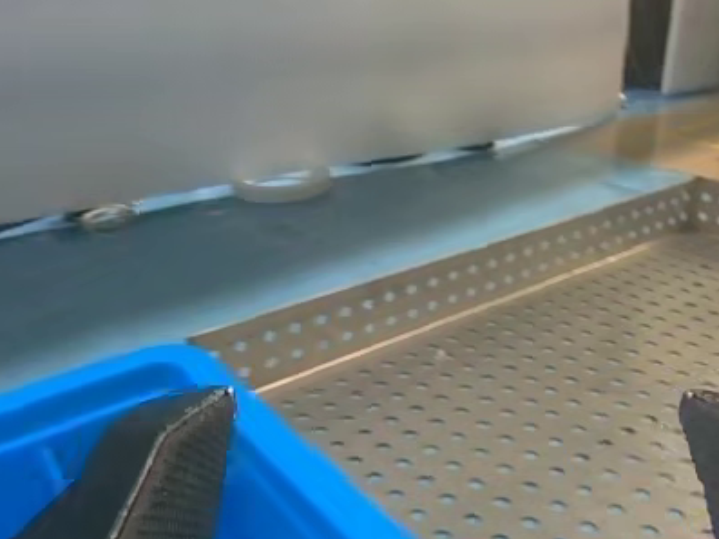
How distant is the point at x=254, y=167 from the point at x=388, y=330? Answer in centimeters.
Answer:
~34.2cm
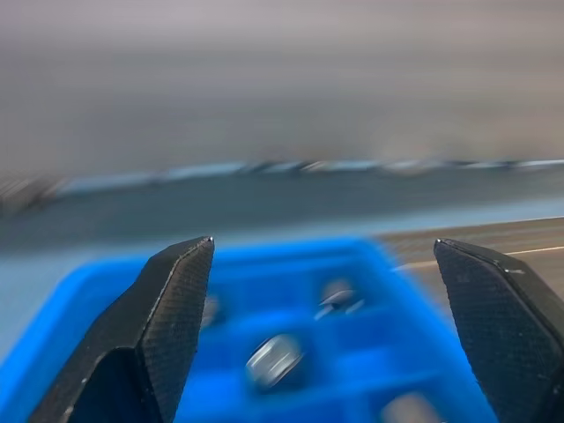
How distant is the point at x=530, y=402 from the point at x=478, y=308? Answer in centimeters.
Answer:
~2.1cm
